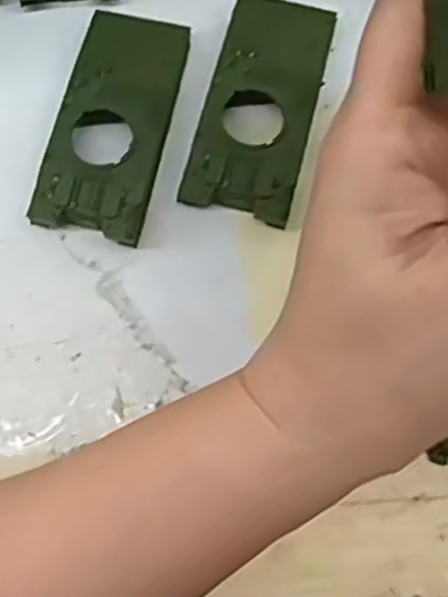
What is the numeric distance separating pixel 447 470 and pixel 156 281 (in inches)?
5.19

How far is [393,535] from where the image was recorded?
0.277 metres

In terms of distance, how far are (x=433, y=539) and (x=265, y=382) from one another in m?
0.132

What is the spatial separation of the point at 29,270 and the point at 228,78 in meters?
0.117

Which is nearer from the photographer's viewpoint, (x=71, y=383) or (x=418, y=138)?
(x=418, y=138)

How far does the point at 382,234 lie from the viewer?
0.543 feet

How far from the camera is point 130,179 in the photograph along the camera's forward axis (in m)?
0.276

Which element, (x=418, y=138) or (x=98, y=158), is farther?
(x=98, y=158)

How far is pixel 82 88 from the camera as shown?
28.4 centimetres

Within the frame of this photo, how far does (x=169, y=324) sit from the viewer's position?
0.936 feet

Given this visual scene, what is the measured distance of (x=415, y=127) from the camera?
16.8cm

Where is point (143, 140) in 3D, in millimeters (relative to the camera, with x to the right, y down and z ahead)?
(-34, -66, 282)

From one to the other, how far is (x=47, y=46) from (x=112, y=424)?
0.171 m

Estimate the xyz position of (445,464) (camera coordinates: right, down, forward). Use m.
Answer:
(0.082, 0.061, 0.283)

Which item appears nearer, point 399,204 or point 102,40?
point 399,204

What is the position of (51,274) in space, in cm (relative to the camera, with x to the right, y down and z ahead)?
(-7.3, -1.0, 28.6)

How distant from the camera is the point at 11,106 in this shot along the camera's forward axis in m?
0.297

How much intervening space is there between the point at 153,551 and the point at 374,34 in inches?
5.58

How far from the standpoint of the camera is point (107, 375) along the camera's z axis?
0.919ft

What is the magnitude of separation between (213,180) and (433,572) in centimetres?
16.5

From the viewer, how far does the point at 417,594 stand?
27.3 centimetres
